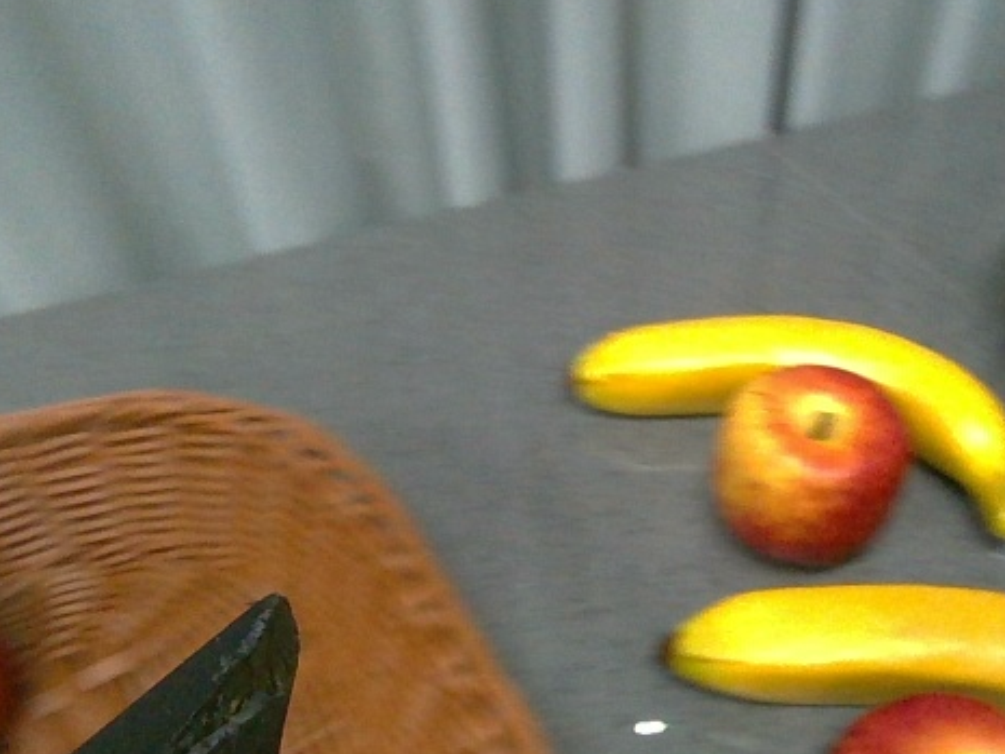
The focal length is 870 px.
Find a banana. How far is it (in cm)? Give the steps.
Position in the image: (846, 642)
Opposite edges: (845, 586), (845, 703)
Span in the image = 703 − 586 = 117 px
Actual span ≈ 3.6 cm
Distance from the camera = focal length × actual span / span in the image = 870 × 3.6 / 117 = 26.8 cm
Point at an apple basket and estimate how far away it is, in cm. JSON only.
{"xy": [104, 528], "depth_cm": 31.6}
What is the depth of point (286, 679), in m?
0.097
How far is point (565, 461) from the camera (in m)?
0.372
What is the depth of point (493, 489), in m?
0.360
